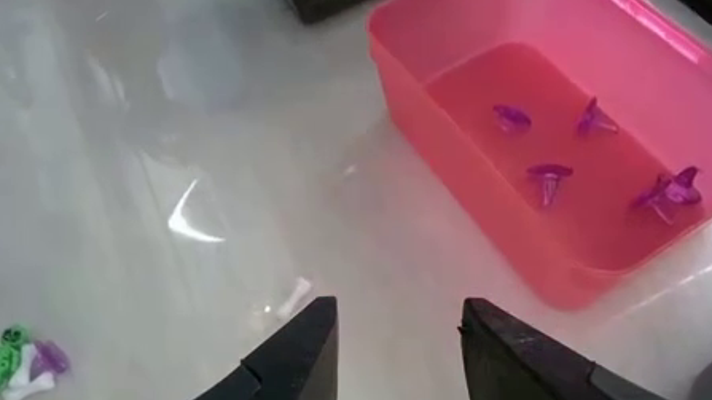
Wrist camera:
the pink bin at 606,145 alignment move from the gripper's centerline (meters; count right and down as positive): [0.13, 0.00]
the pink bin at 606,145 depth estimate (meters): 0.29
